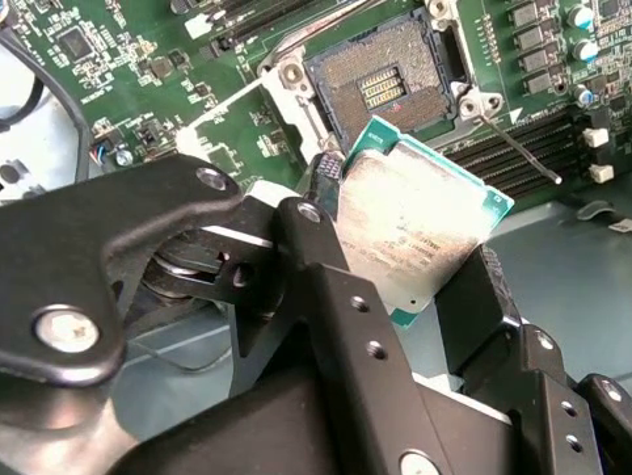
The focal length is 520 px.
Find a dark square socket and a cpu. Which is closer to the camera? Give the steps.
Dark square socket: at (380, 87), depth: about 24.9 cm
Cpu: at (412, 223), depth: about 14.8 cm
Compare the depths: 14.8 < 24.9
Closer to the camera: cpu
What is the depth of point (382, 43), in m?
0.236
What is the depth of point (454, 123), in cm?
26.0
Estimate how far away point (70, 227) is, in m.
0.075
